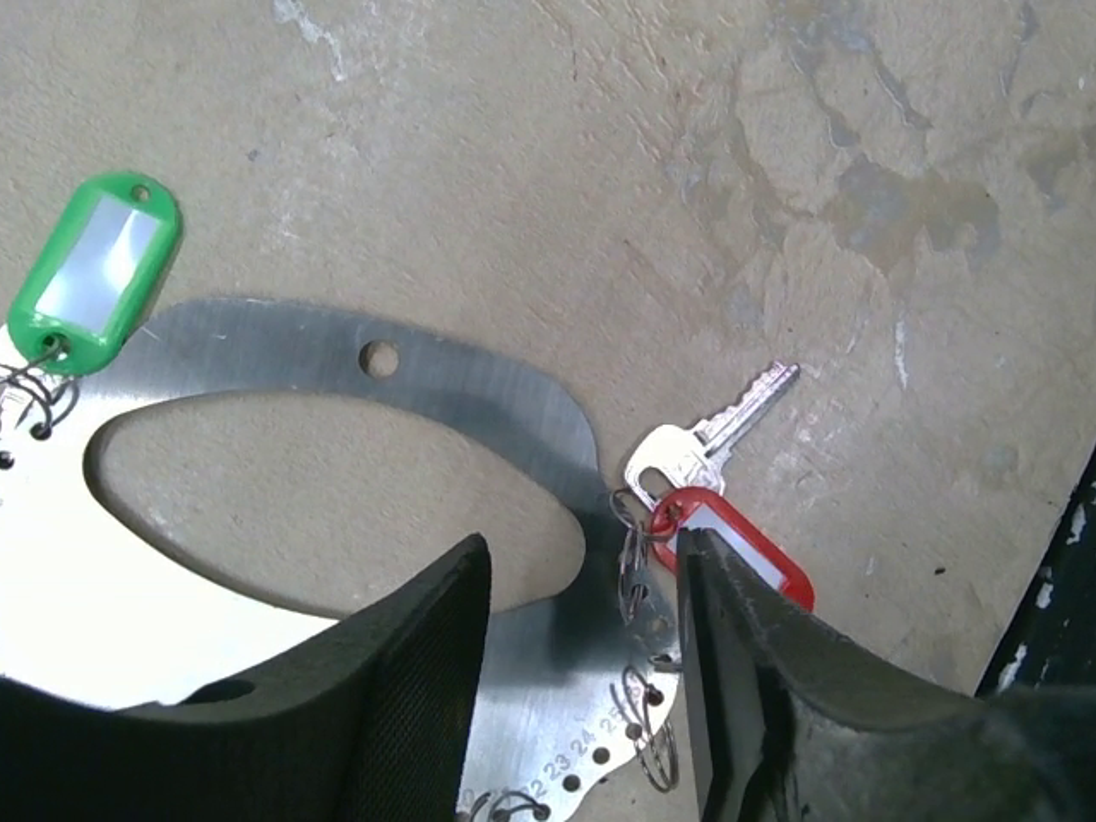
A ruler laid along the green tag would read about 5.0 centimeters.
